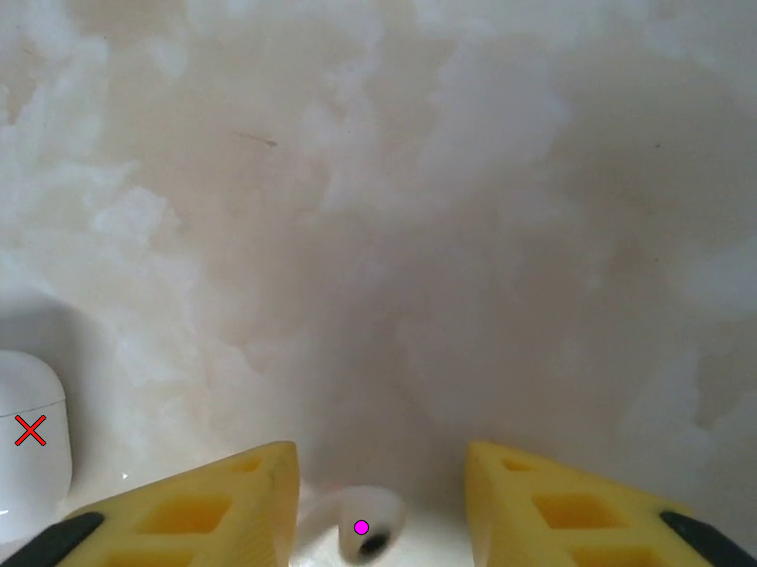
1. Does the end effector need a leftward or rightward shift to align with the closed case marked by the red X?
left
